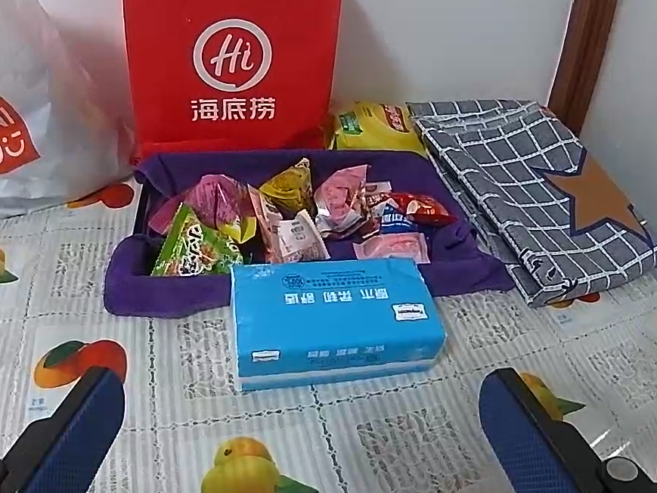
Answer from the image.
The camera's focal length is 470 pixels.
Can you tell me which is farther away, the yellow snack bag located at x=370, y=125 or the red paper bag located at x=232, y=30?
The yellow snack bag, by depth.

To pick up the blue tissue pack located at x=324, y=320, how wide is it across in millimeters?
It measures about 94 mm.

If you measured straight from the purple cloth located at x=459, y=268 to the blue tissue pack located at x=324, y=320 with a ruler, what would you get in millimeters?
It's about 162 mm.

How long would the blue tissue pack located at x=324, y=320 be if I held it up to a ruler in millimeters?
My estimate is 152 mm.

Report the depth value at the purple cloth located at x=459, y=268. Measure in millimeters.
Somewhere near 419 mm.

